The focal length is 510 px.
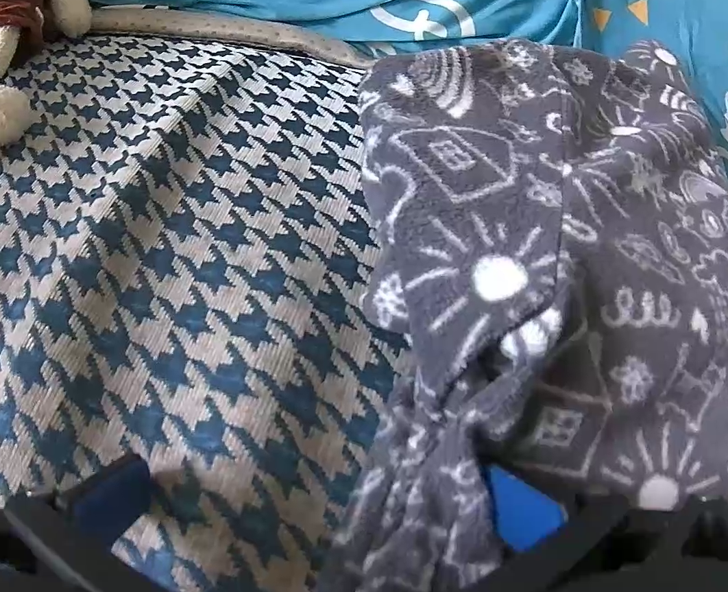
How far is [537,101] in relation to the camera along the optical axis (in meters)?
0.195

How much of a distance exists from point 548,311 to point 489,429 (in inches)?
1.36

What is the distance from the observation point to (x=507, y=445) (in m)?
0.127

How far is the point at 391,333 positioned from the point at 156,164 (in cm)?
12.8

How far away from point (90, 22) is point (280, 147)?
0.658 feet

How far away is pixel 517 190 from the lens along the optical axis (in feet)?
0.508

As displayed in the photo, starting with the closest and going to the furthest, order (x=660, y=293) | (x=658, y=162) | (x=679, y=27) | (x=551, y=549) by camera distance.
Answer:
(x=551, y=549)
(x=660, y=293)
(x=658, y=162)
(x=679, y=27)

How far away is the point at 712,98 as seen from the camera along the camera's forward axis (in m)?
0.313

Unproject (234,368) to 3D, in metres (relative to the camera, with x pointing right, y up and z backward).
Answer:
(-0.042, -0.023, -0.159)

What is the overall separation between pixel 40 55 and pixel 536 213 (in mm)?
337

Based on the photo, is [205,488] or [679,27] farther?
[679,27]

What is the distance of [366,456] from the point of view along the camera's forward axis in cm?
15.5

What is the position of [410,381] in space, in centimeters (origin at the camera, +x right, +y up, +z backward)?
(1.6, -2.9, -17.0)

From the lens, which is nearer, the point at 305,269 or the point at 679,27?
the point at 305,269

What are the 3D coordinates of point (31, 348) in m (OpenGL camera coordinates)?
(-0.112, -0.016, -0.146)

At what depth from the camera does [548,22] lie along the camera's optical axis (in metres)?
0.310

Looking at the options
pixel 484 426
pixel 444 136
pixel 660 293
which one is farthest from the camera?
pixel 444 136

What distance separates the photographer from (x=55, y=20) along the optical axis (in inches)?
10.79

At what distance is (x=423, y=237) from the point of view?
15.2 cm

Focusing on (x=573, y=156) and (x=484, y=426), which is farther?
(x=573, y=156)

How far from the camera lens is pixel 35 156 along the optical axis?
21.5 cm

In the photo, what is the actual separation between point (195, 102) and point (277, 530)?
0.213 m

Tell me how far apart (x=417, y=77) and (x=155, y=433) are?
16.4 centimetres
